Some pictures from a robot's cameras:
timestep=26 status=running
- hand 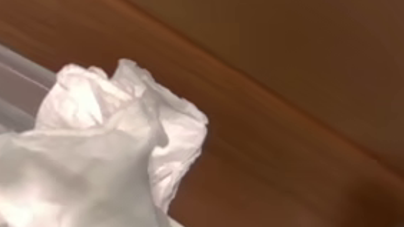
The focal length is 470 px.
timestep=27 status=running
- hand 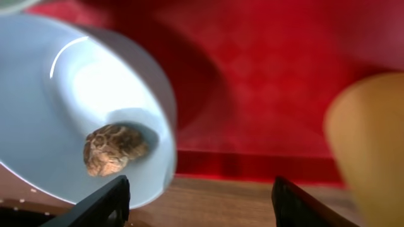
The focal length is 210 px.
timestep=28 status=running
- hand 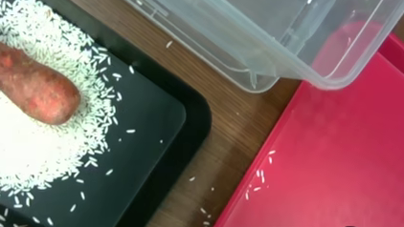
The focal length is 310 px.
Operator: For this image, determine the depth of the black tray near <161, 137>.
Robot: approx. 26 cm
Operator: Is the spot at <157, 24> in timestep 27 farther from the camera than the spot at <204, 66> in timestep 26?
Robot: no
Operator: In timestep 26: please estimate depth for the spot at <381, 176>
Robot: approx. 56 cm
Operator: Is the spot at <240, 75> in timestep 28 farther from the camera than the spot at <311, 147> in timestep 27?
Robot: yes
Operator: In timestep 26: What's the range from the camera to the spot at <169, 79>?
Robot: approx. 45 cm
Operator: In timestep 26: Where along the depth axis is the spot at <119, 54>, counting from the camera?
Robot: approx. 43 cm
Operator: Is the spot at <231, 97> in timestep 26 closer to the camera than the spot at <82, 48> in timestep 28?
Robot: no
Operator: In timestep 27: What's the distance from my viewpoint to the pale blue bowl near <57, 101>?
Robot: approx. 13 cm
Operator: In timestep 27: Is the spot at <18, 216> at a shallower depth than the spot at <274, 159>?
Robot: no
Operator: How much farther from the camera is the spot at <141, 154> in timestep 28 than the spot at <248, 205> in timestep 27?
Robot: 9 cm
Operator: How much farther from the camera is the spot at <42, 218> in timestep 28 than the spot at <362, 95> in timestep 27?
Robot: 13 cm
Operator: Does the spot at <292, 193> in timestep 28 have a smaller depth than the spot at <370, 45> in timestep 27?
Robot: no
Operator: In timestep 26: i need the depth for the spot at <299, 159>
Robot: approx. 51 cm
